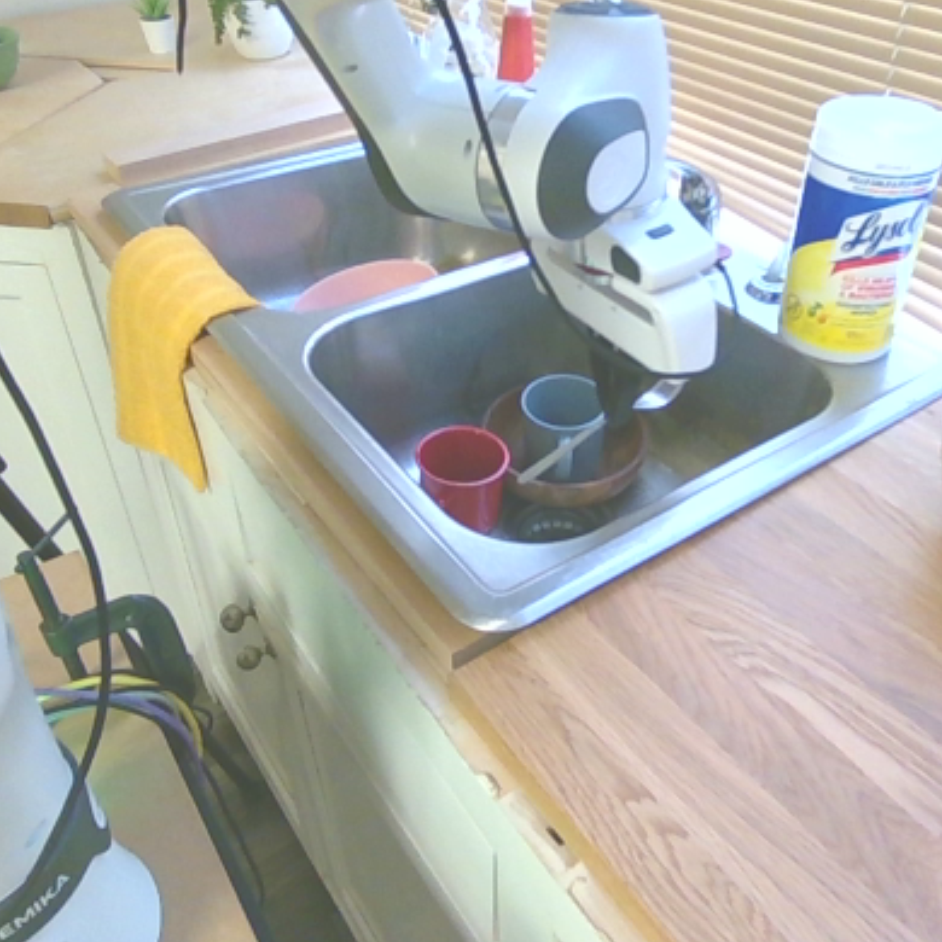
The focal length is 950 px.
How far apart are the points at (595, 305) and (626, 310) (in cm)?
4.5
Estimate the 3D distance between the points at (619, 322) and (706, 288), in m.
0.083
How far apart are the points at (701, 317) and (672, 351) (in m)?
0.032
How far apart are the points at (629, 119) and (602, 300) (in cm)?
18.3
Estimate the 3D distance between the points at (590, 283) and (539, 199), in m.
0.190
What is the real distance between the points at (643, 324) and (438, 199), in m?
0.185
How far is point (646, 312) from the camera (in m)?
0.706
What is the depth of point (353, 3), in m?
0.449
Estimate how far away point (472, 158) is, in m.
0.595
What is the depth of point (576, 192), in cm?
57.6
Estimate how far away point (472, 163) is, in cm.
59.5
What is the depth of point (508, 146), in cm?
57.9
